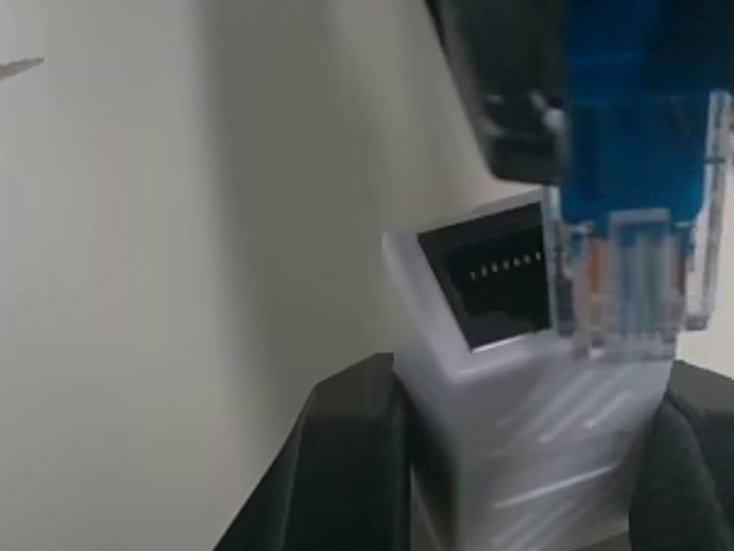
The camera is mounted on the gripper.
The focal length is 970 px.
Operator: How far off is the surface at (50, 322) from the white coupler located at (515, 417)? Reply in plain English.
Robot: I'd say 6.1 centimetres.
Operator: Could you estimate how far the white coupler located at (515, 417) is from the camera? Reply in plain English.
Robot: Around 7.8 centimetres.
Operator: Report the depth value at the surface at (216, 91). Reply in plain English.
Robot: 13.2 centimetres from the camera.
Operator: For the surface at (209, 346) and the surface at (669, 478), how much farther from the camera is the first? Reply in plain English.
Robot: Something like 3.7 centimetres.
